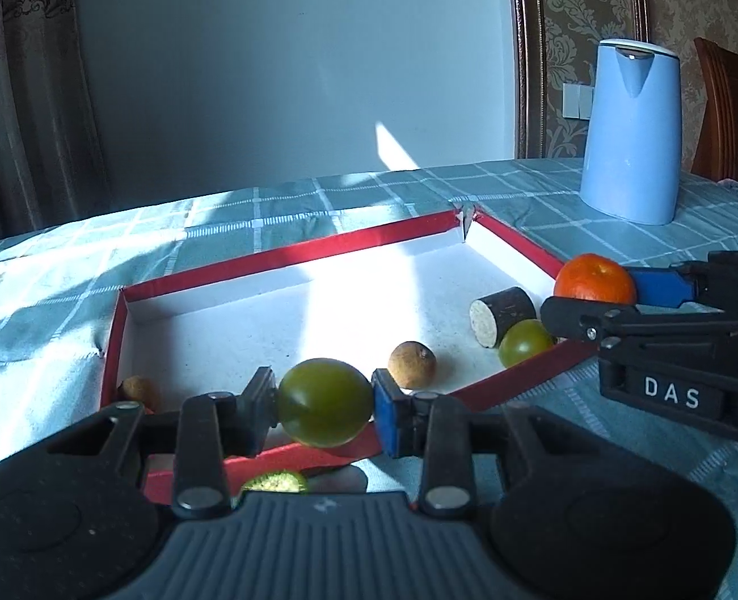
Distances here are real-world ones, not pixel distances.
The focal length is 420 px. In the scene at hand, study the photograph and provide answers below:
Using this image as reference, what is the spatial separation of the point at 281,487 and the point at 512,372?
13.0 cm

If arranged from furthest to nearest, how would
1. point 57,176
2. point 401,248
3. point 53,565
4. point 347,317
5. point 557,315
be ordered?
point 57,176, point 401,248, point 347,317, point 557,315, point 53,565

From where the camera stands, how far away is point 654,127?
41.1cm

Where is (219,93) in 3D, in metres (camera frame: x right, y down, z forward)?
(-0.405, -0.573, 1.020)

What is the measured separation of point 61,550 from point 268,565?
0.099ft

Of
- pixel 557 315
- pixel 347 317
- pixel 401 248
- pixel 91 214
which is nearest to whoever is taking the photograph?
pixel 557 315

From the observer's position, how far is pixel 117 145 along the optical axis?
3.532 feet

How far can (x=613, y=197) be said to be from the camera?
18.93 inches

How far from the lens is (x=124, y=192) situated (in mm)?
1154

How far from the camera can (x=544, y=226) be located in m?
0.451

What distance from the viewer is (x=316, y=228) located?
463 mm

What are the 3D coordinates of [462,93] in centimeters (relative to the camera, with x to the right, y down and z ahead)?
(25.9, -54.2, 101.2)

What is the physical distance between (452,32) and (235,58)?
0.589 meters

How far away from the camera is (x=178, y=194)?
1168 millimetres

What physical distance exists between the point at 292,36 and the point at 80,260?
853mm

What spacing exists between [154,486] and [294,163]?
1.085 m

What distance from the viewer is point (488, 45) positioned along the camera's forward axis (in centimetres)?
93.5

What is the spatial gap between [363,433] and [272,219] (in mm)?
342

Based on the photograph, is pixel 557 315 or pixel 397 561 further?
pixel 557 315

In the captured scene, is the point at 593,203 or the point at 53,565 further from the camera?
the point at 593,203

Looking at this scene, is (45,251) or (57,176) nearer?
(45,251)

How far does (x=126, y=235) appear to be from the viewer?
0.471 m

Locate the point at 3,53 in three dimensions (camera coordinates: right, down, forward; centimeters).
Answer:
(-84.5, -57.4, 57.4)
